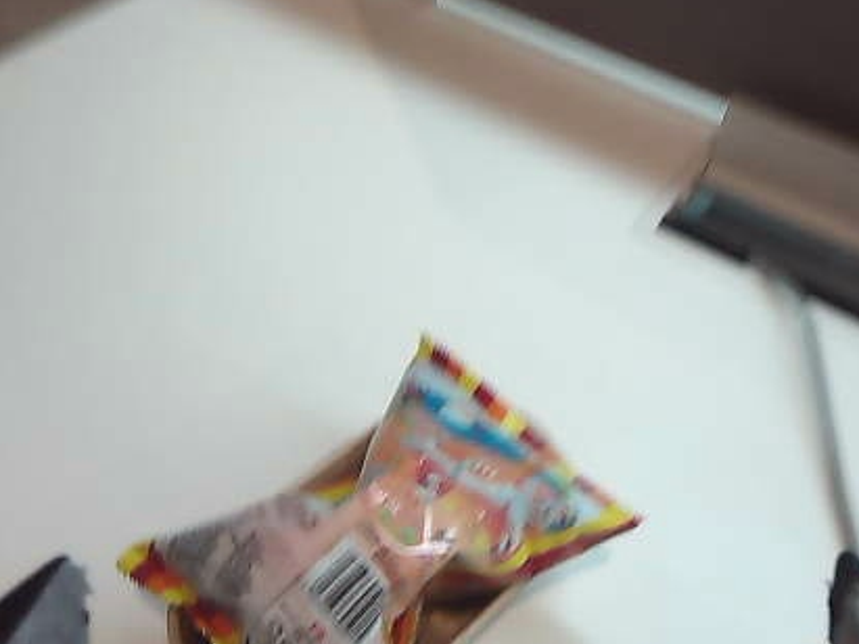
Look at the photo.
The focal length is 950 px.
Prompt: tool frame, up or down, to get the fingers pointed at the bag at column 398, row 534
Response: Down

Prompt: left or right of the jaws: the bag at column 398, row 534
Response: Left

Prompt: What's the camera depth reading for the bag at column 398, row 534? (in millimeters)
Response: Approximately 370 millimetres

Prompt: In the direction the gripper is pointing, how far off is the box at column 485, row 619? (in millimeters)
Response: Approximately 221 millimetres

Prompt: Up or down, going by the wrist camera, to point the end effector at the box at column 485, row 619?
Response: Down

